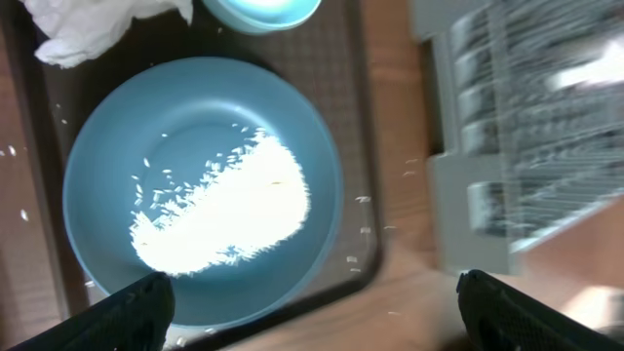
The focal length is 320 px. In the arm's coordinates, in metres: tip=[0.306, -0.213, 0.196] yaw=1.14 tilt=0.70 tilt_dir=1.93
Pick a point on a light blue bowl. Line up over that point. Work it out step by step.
Light blue bowl: pixel (252, 16)
Spot straight below the gripper: (191, 218)
Offset right in the picture ≈ 0.043 m
Offset up in the picture ≈ 0.178 m
Picture right, in the arm's axes = (cos(yaw), sin(yaw)) = (cos(1.14), sin(1.14)) = (0.418, 0.909)
Picture up, in the arm's axes = (-sin(yaw), cos(yaw)) = (-0.909, 0.418)
Move = offset right × picture right + offset up × picture up = 0.043 × (0.418, 0.909) + 0.178 × (-0.909, 0.418) = (-0.144, 0.113) m
Target = tip + move = (0.306, -0.213) + (-0.144, 0.113) = (0.162, -0.100) m
Length of the move = √((-0.144)² + 0.113²) = 0.183 m
Lined up before the move (within 0.02 m)? 0.183 ≥ 0.02, so no
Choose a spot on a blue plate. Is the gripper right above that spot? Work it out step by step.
Blue plate: pixel (172, 118)
Spot straight below the gripper: (191, 218)
Offset right in the picture ≈ -0.017 m
Offset up in the picture ≈ 0.083 m
Picture right, in the arm's axes = (cos(yaw), sin(yaw)) = (cos(1.14), sin(1.14)) = (0.418, 0.909)
Picture up, in the arm's axes = (-sin(yaw), cos(yaw)) = (-0.909, 0.418)
Move = offset right × picture right + offset up × picture up = -0.017 × (0.418, 0.909) + 0.083 × (-0.909, 0.418) = (-0.083, 0.019) m
Target = tip + move = (0.306, -0.213) + (-0.083, 0.019) = (0.223, -0.194) m
Length of the move = √((-0.083)² + 0.019²) = 0.085 m
Lined up (within 0.02 m)? 0.085 ≥ 0.02, so no
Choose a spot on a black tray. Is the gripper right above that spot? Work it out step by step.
Black tray: pixel (313, 54)
Spot straight below the gripper: (191, 218)
Offset right in the picture ≈ 0.116 m
Offset up in the picture ≈ 0.165 m
Picture right, in the arm's axes = (cos(yaw), sin(yaw)) = (cos(1.14), sin(1.14)) = (0.418, 0.909)
Picture up, in the arm's axes = (-sin(yaw), cos(yaw)) = (-0.909, 0.418)
Move = offset right × picture right + offset up × picture up = 0.116 × (0.418, 0.909) + 0.165 × (-0.909, 0.418) = (-0.101, 0.174) m
Target = tip + move = (0.306, -0.213) + (-0.101, 0.174) = (0.205, -0.039) m
Length of the move = √((-0.101)² + 0.174²) = 0.201 m
Lined up (within 0.02 m)? 0.201 ≥ 0.02, so no
